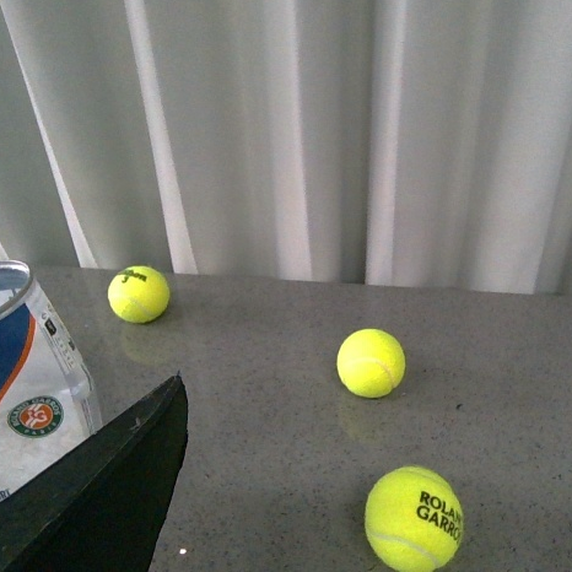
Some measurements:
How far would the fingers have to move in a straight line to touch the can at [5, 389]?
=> 9.0 inches.
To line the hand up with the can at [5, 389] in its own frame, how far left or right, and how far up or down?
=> 7.0 inches left; 3.8 inches down.
